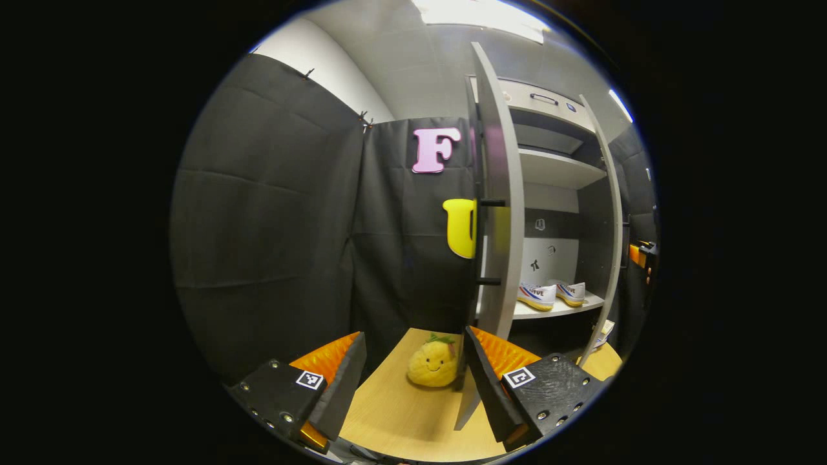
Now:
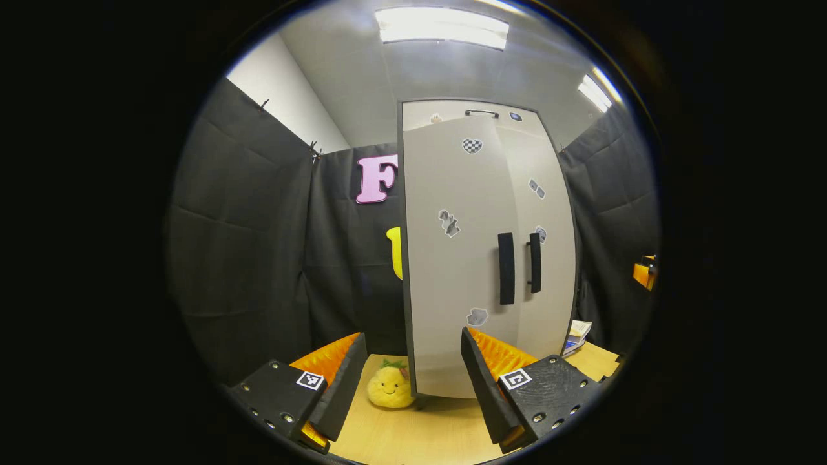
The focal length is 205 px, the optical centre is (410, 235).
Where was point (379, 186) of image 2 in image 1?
[436, 158]
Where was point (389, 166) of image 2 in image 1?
[446, 139]
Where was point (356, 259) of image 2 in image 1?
[408, 229]
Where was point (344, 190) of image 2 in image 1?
[399, 159]
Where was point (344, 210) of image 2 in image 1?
[399, 178]
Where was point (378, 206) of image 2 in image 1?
[434, 177]
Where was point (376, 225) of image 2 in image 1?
[433, 196]
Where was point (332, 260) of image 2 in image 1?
[383, 228]
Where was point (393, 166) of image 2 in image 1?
[451, 139]
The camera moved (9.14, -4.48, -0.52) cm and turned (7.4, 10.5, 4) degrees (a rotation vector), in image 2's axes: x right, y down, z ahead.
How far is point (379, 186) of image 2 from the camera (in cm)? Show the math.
Same point in image 1: (436, 158)
Lens distortion: too large to triangulate
Depth: about 123.7 cm
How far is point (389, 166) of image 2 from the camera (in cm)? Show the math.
Same point in image 1: (446, 139)
Lens distortion: too large to triangulate
Depth: about 124.7 cm
